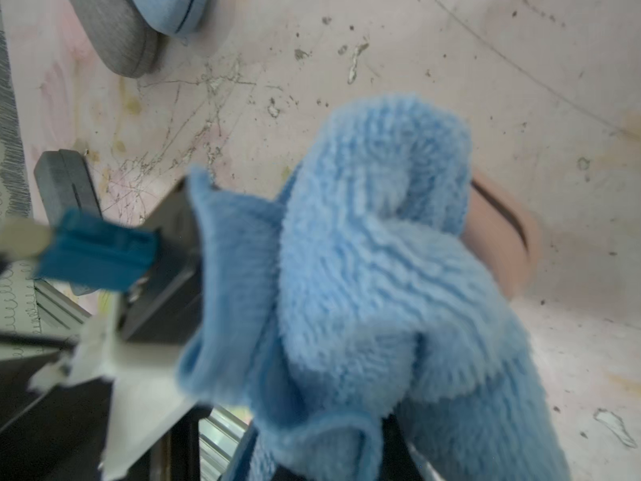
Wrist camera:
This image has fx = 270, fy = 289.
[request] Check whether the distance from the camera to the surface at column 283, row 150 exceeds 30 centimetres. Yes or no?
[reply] no
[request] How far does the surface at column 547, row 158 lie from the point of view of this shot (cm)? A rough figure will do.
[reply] 12 centimetres from the camera.
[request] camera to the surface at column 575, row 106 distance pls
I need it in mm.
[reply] About 110 millimetres from the camera.
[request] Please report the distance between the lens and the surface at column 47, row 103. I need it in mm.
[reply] Its depth is about 401 millimetres.
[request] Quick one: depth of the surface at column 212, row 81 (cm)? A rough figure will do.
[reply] 22 centimetres from the camera.
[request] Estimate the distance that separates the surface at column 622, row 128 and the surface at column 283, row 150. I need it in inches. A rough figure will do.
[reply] approx 7 inches
